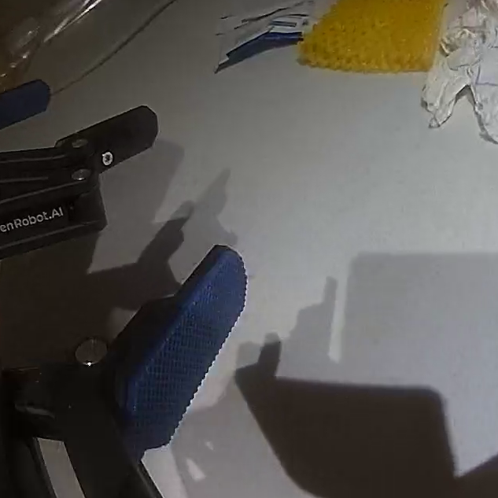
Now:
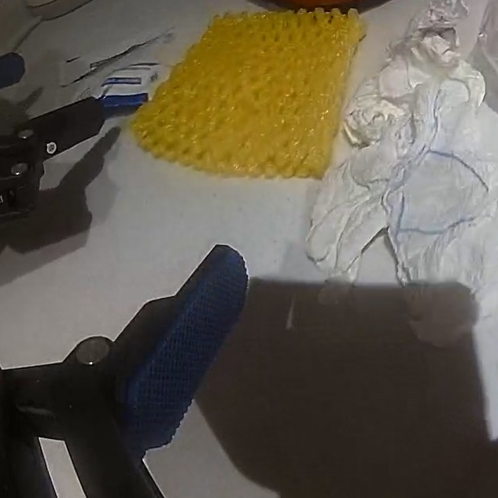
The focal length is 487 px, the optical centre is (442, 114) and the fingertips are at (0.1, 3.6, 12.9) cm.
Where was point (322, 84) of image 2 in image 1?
[426, 23]
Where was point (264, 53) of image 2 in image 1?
[386, 8]
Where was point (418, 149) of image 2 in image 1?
[486, 46]
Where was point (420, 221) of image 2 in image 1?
[489, 78]
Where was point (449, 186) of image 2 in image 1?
out of view
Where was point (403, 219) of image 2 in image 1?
[479, 78]
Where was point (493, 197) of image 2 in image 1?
out of view
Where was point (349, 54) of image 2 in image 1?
[440, 10]
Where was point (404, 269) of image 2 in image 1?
[479, 105]
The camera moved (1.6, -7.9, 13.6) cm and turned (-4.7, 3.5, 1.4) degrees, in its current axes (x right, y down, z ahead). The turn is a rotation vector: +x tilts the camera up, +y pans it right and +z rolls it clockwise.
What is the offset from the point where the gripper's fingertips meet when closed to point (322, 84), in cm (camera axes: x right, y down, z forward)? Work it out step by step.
Same point in image 1: (426, 23)
Lens distortion: small
Without the rotation = (426, 23) rotated by (4.7, -3.5, -1.4) degrees = (393, -19)
Disparity in y = -19 - 84 = -103 px
Pixels from centre = -19 - 114 = -133 px
Depth = (focal length * move down - pixels from centre * move ahead) / disparity = (487 * (-7.9) - (-133) * 13.6) / (-103) = (-3847.3 - (-1808.8)) / (-103) = -2038.5 / (-103) = 19.8 cm
Right of the camera = (x - centre x) * depth / focal length = (322 - 442) * 19.8 / 487 = -4.9 cm
Down from the camera = (y - centre y) * depth / focal length = (84 - 114) * 19.8 / 487 = -1.2 cm
From the fingertips = (right, down, depth) - fingertips = (-4.9, -1.2, 19.8) - (0.1, 3.6, 12.9) = (-5.0, -4.8, 6.9) cm
If I closed now, would that point be between the fingertips? no
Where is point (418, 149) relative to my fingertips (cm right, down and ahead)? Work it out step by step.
Same point in image 1: (486, 46)
Lens distortion: small
Without the rotation = (486, 46) rotated by (4.7, -3.5, -1.4) degrees = (454, 4)
Disparity in y = 4 - 149 = -145 px
Pixels from centre = 4 - 114 = -110 px
Depth = (focal length * move down - pixels from centre * move ahead) / disparity = (487 * (-7.9) - (-110) * 13.6) / (-145) = (-3847.3 - (-1496)) / (-145) = -2351.3 / (-145) = 16.2 cm
Right of the camera = (x - centre x) * depth / focal length = (418 - 442) * 16.2 / 487 = -0.8 cm
Down from the camera = (y - centre y) * depth / focal length = (149 - 114) * 16.2 / 487 = 1.2 cm
From the fingertips = (right, down, depth) - fingertips = (-0.8, 1.2, 16.2) - (0.1, 3.6, 12.9) = (-0.9, -2.4, 3.3) cm
If I closed now, would that point be between the fingertips? no
